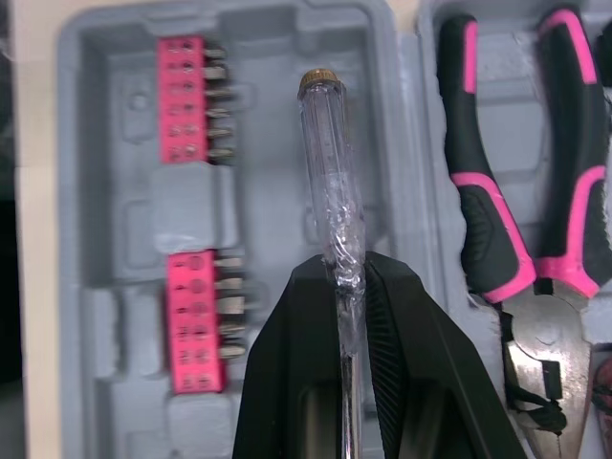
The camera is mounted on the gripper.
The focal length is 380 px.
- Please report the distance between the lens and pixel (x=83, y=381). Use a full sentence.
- Relative to the camera, pixel (x=83, y=381) sits at a depth of 12.3 centimetres.
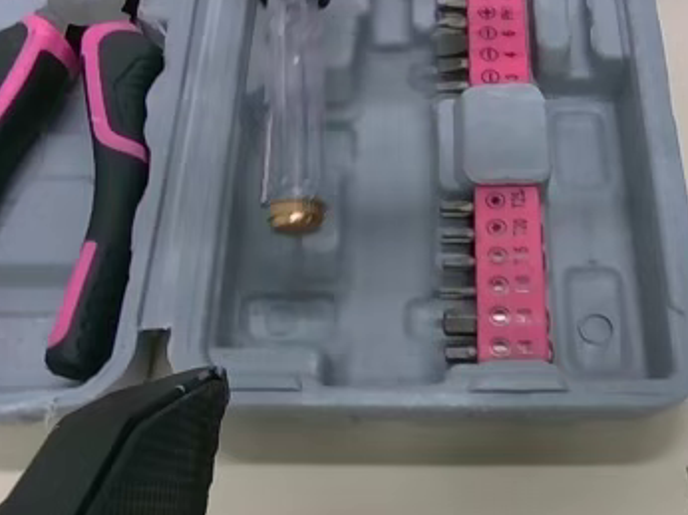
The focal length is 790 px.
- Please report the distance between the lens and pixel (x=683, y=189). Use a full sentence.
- Relative to the camera, pixel (x=683, y=189) sits at a depth of 18.0 centimetres.
